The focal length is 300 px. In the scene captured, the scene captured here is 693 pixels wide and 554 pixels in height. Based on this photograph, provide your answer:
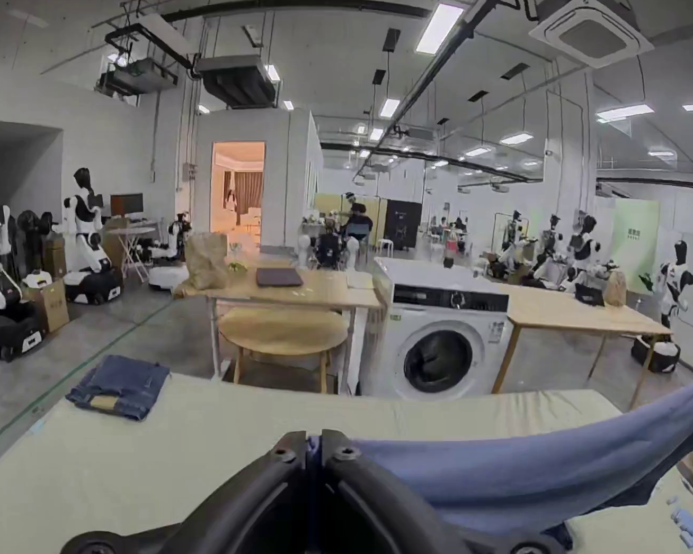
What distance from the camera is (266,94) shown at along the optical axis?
4926 millimetres

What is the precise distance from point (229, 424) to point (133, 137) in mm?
5912

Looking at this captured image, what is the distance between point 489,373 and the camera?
1380 millimetres

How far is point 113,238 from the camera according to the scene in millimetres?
3399

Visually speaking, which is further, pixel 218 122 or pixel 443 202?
pixel 443 202

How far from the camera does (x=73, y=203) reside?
2.23m

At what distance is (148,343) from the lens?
203.1cm

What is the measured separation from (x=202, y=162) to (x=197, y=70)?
6.770 ft

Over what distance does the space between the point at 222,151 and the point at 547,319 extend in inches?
257.45

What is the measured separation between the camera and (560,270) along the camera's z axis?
14.311 feet

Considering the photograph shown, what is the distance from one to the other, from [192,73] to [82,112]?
6.713 feet

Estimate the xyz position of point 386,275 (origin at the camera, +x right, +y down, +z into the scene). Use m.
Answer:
(0.182, -0.008, 1.365)

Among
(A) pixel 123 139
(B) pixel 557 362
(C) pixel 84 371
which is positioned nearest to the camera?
(C) pixel 84 371

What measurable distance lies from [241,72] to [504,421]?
535.7 centimetres

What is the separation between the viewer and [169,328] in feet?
7.71

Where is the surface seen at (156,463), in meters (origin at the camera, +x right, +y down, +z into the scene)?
(-0.407, 0.408, 0.482)

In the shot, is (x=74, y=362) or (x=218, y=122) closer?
(x=74, y=362)

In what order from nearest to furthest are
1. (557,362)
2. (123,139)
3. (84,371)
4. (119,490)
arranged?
(119,490) → (84,371) → (557,362) → (123,139)

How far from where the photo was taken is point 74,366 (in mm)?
1486

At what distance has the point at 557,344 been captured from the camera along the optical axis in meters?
3.01

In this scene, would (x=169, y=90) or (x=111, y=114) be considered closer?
(x=111, y=114)

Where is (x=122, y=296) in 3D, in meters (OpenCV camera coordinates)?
(-2.658, 0.186, 2.930)

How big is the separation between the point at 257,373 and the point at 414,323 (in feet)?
3.72
